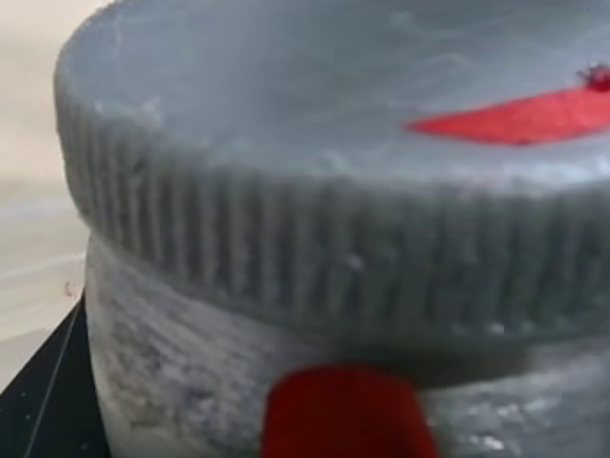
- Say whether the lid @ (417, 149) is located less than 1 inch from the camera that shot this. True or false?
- False.
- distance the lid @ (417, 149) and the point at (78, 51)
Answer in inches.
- 1.3 inches.
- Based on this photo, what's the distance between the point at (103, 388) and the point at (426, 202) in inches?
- 1.3 inches.
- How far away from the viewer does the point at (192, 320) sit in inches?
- 2.4 inches.
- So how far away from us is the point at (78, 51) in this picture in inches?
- 2.6 inches.
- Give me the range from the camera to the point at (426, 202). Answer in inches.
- 2.1 inches.
